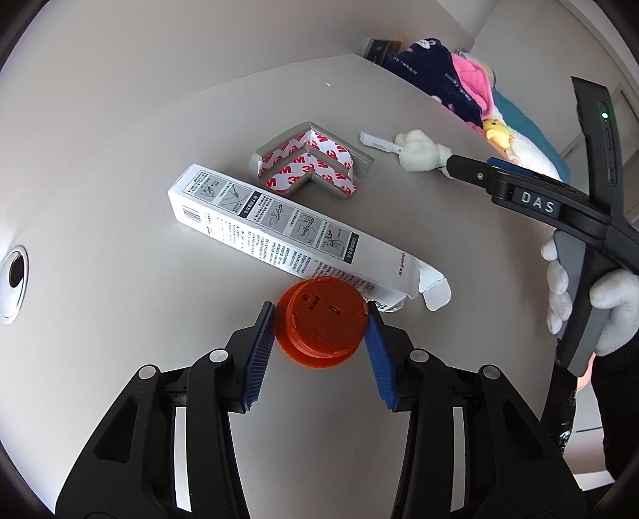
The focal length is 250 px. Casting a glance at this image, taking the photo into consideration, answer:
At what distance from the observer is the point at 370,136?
198 millimetres

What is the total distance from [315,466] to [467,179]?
21.4cm

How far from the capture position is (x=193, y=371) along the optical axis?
2.54 inches

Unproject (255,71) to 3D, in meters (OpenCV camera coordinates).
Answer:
(-0.079, -0.222, 0.232)

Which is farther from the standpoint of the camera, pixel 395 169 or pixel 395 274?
pixel 395 169

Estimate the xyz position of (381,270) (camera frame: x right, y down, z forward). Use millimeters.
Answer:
(32, 8, 125)

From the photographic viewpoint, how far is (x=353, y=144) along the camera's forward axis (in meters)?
0.21

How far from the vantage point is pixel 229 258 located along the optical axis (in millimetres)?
135

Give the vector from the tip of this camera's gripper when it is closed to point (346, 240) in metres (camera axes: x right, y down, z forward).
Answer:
(0.014, -0.042, -0.003)

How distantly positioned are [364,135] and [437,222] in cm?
9.9

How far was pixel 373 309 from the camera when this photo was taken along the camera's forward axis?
0.354ft

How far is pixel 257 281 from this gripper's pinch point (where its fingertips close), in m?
0.04

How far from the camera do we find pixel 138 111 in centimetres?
14.8

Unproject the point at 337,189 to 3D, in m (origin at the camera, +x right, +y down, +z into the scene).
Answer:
(0.011, -0.043, 0.160)

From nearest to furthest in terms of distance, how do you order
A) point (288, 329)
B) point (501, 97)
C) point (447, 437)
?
point (447, 437) → point (288, 329) → point (501, 97)

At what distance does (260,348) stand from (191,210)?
3.27 inches

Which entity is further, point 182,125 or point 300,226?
point 182,125

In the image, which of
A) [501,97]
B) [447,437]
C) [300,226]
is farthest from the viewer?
[501,97]

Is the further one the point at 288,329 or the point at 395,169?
the point at 395,169

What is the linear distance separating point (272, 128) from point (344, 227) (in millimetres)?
125

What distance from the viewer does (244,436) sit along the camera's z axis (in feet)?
0.31

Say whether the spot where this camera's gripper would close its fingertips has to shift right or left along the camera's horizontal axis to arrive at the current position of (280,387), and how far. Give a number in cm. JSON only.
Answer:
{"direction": "left", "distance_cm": 2.0}

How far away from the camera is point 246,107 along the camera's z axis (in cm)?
19.8

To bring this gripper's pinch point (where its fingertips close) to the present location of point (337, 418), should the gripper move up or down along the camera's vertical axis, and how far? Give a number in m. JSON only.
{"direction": "down", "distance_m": 0.053}

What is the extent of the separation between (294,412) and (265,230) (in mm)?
94

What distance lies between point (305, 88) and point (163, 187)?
19.8cm

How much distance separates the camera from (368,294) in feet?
0.43
